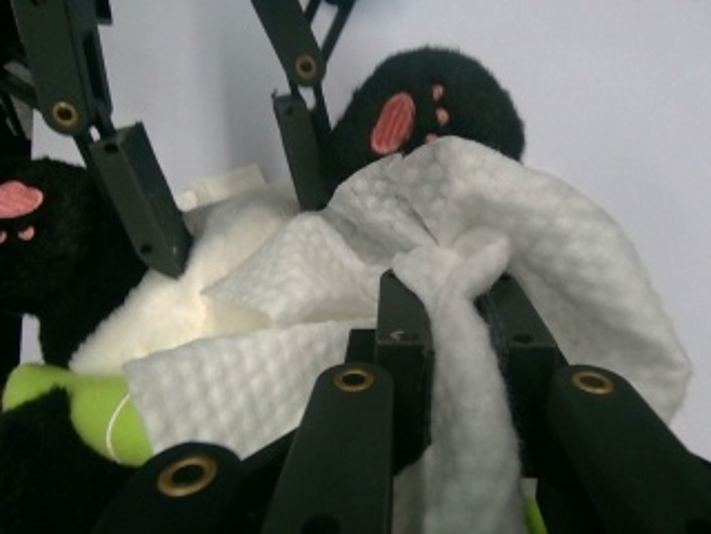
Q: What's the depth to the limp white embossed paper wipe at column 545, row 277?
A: 0.091 m.
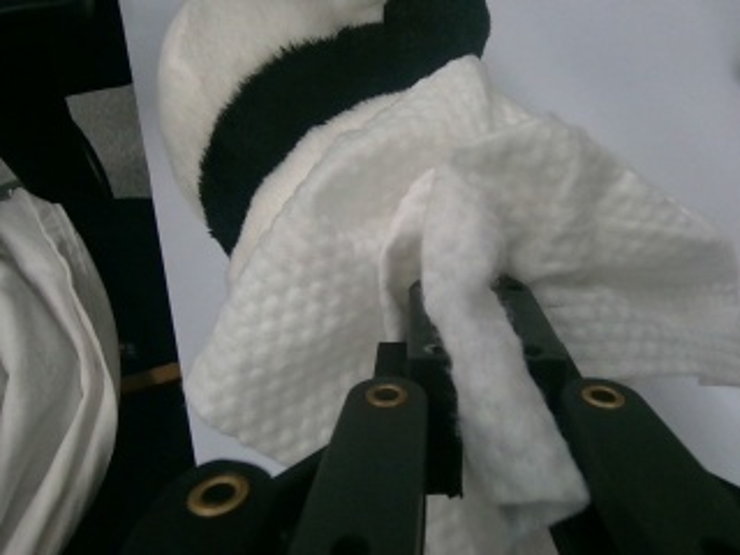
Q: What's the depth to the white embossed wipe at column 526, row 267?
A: 0.106 m.
